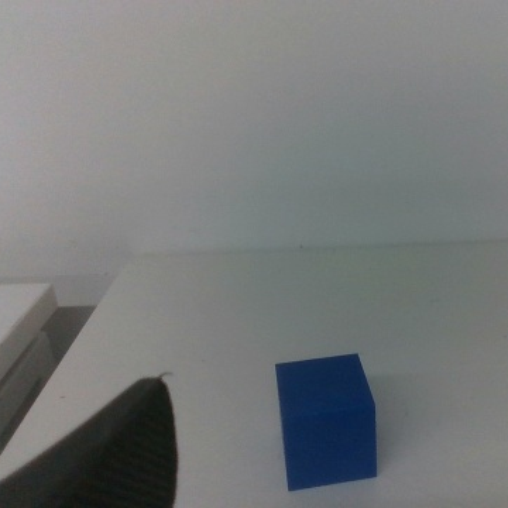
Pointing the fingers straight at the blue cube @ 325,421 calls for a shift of 0.02 m left and 0.12 m down.
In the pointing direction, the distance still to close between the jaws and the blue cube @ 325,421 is 0.18 m.
